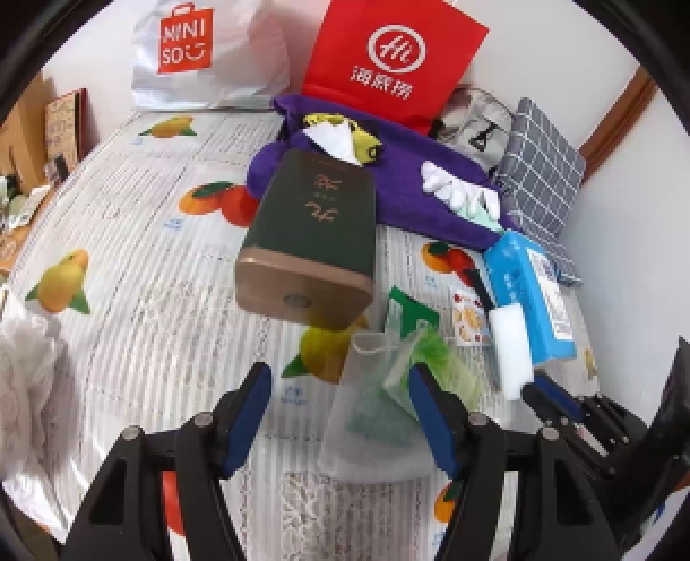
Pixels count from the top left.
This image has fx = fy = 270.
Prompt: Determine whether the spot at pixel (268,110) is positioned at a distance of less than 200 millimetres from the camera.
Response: no

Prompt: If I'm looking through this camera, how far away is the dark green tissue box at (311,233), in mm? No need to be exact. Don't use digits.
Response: one hundred forty-seven millimetres

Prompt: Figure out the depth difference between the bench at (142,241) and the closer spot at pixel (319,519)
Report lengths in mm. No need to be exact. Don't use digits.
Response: forty-four millimetres

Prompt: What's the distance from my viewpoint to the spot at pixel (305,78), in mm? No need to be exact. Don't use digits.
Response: three hundred millimetres

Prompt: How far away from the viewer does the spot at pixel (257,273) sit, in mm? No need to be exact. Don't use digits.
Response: one hundred thirty-six millimetres

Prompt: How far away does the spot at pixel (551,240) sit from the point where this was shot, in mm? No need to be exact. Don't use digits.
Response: four hundred twenty-one millimetres

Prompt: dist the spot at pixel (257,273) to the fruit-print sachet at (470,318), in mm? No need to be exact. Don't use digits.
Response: two hundred nine millimetres

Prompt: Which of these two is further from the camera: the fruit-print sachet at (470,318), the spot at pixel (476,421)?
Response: the fruit-print sachet at (470,318)

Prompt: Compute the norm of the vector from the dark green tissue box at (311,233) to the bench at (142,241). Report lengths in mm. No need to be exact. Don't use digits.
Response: one hundred forty-nine millimetres

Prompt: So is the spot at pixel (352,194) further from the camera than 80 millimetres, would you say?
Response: yes

